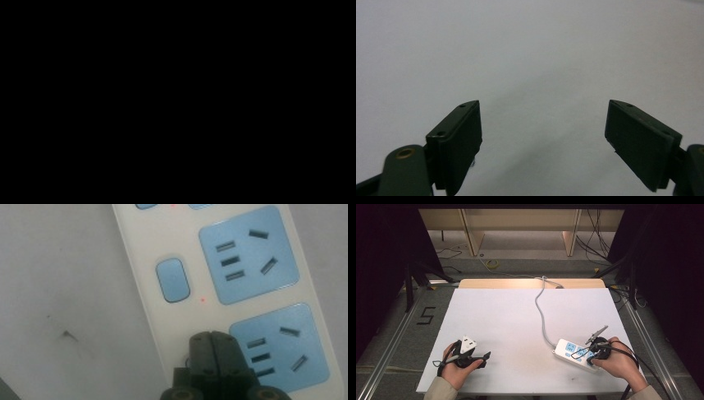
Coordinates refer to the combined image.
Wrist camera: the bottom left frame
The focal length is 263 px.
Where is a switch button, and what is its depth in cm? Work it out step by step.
Location: (172, 280)
Endpoints: (166, 259), (178, 300)
Size in the image = √((178 − 166)² + (300 − 259)²) = 43 px
True size ≈ 1.8 cm
Depth = focal length × true size / size in the image = 263 × 1.8 / 43 = 11.0 cm
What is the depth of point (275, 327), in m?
0.107
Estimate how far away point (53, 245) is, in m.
0.139
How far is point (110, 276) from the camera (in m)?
0.138
